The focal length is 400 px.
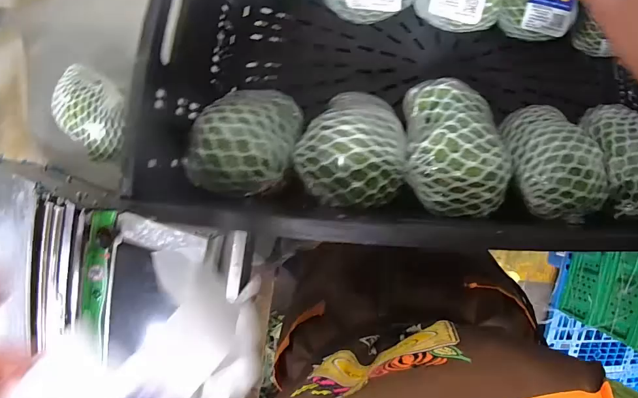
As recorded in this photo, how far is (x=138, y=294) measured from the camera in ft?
1.76

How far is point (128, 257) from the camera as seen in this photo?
54.0 centimetres

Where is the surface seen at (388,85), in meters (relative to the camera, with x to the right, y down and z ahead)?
(0.089, -0.149, 0.502)

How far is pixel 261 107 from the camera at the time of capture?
385mm

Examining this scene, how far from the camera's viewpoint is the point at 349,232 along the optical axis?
296mm

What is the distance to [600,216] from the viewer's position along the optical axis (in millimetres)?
367

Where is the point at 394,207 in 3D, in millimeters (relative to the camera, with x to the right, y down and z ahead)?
(77, 9, 403)

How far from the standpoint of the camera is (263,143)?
0.36 meters

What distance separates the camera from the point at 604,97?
1.560 feet

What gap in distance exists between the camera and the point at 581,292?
42.53 inches

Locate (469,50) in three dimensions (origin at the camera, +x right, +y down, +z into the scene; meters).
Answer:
(0.203, -0.204, 0.493)

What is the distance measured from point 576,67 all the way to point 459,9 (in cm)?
23.2

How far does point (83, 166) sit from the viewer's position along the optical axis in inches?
24.81
